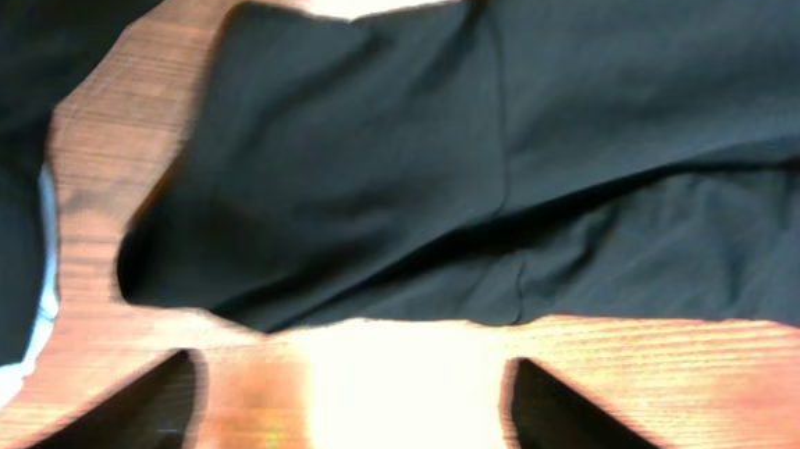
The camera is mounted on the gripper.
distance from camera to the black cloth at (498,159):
18.1 cm.
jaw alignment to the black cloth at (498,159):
Right by 5.8 cm; up by 1.2 cm.
